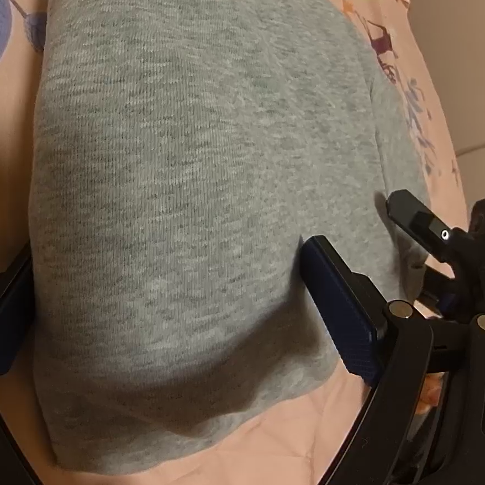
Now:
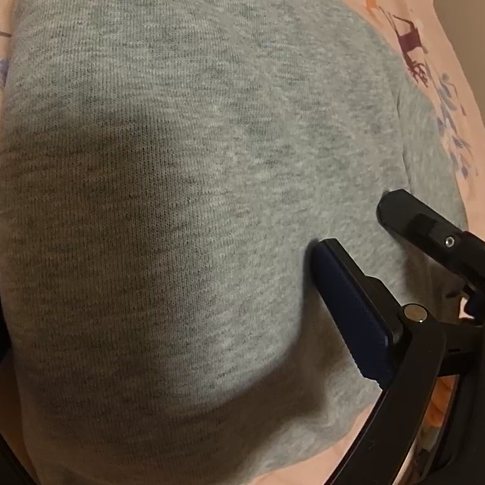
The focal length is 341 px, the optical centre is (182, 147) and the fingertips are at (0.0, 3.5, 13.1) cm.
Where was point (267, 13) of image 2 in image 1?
out of view
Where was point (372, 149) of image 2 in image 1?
[347, 122]
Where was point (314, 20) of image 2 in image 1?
[301, 9]
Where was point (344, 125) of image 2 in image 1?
[325, 94]
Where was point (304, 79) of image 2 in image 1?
[294, 51]
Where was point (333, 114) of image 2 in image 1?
[316, 83]
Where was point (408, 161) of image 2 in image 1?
[379, 140]
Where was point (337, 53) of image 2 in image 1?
[320, 38]
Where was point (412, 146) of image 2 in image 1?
[383, 128]
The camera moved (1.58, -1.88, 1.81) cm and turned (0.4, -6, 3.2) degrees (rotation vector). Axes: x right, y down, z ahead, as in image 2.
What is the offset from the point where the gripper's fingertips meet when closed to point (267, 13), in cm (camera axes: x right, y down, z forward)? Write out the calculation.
Same point in image 1: out of view, so can't triangulate
Estimated depth ~ 11.2 cm
Right of the camera ~ 3.0 cm
Down from the camera ~ -4.8 cm
Offset = (right, down, depth) - fingertips = (3.0, -4.8, 11.2) - (0.0, 3.5, 13.1) = (3.0, -8.3, -1.9) cm
Between the fingers? no
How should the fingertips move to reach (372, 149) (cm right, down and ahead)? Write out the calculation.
Same point in image 1: (347, 122)
Lens distortion: too large to triangulate
Estimated depth ~ 13.5 cm
Right of the camera ~ 8.4 cm
Down from the camera ~ 0.1 cm
Offset = (right, down, depth) - fingertips = (8.4, 0.1, 13.5) - (0.0, 3.5, 13.1) = (8.4, -3.4, 0.4) cm
Between the fingers? no
